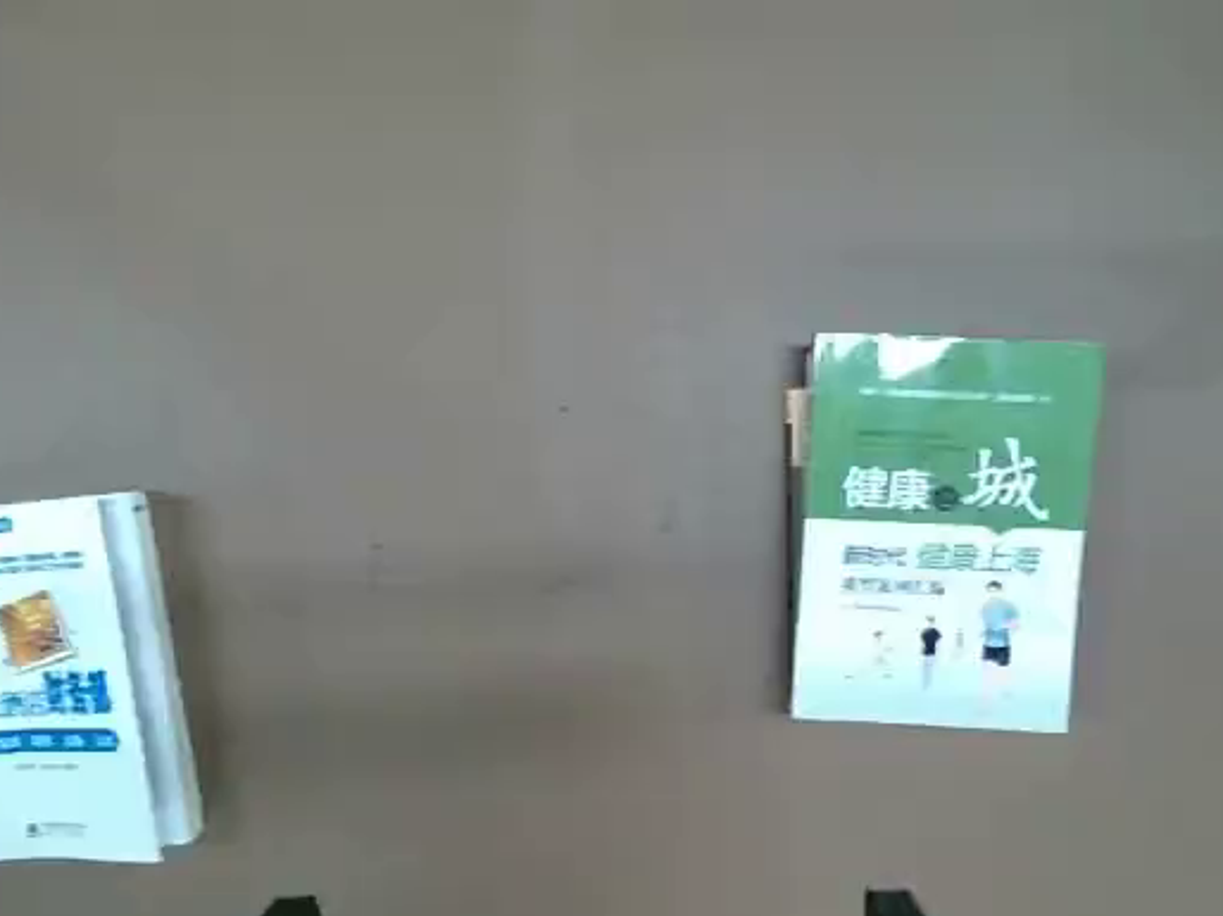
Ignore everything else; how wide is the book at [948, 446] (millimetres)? 172 mm
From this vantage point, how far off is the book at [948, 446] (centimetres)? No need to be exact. 55 cm
